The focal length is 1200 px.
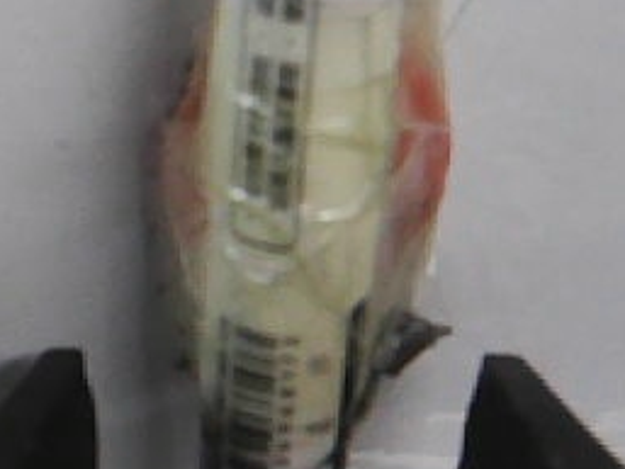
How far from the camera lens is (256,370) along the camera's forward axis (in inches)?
4.26

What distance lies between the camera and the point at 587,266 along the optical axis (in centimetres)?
14.5

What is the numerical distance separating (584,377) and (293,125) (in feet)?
0.24

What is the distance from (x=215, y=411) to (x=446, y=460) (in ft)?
0.16

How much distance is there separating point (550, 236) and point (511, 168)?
11 millimetres

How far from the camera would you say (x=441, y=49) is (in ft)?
0.41

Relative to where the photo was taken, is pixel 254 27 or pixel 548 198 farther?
pixel 548 198

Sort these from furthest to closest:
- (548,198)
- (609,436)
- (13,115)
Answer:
(609,436), (548,198), (13,115)

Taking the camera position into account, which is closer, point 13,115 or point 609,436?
point 13,115

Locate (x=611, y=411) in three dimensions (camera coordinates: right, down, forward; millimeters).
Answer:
(38, 22, 158)

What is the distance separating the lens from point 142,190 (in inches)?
4.82

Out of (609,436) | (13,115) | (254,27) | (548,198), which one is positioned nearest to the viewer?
(254,27)

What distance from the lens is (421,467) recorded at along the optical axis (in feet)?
0.50

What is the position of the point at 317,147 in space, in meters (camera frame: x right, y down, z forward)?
(0.000, -0.007, 0.098)

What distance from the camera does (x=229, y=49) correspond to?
0.10 m

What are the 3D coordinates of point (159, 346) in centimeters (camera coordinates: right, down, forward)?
(-1.7, 1.2, 13.3)

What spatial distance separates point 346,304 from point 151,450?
43 millimetres

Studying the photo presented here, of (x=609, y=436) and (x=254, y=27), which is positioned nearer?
(x=254, y=27)

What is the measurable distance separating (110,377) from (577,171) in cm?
5.7

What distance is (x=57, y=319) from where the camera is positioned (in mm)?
127

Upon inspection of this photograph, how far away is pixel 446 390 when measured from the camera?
148 mm

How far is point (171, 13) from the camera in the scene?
0.373 ft
